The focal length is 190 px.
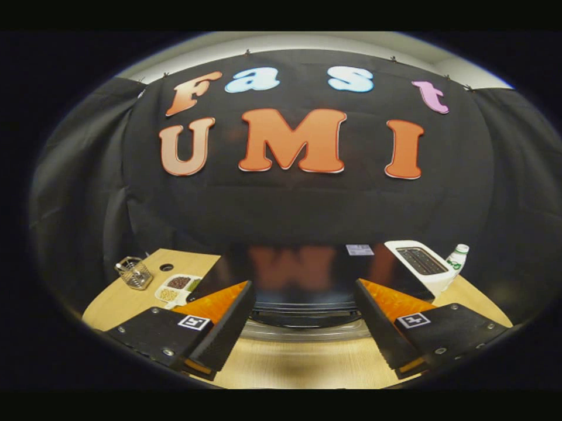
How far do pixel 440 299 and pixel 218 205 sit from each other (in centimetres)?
94.1

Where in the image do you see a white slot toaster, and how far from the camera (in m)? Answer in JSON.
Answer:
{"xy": [420, 266], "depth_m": 0.374}

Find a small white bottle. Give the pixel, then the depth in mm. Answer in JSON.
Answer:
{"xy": [457, 257], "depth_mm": 378}

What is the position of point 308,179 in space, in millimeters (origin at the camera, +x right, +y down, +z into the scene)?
(100, -133, 693)

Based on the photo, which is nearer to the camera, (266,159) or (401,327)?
(401,327)

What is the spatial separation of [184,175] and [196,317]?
2.812 feet

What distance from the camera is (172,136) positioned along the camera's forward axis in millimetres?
743

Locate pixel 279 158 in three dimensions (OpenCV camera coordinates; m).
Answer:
(-0.009, -0.220, 0.689)

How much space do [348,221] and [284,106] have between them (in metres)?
0.566

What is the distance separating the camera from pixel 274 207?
755 millimetres

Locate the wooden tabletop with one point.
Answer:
(300, 362)

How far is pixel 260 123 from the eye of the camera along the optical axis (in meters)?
0.653

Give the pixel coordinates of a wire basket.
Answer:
(134, 272)

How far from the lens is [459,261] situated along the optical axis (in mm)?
366

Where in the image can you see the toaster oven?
(300, 275)

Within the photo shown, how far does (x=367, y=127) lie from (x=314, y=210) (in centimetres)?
41.8

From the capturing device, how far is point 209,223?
837 millimetres

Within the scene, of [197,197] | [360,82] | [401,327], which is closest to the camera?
[401,327]

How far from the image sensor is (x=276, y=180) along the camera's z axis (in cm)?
71.8

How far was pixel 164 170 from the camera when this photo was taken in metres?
0.811

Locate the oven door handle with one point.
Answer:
(306, 321)

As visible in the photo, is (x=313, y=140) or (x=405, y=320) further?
(x=313, y=140)

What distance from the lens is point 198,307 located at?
9.8 cm
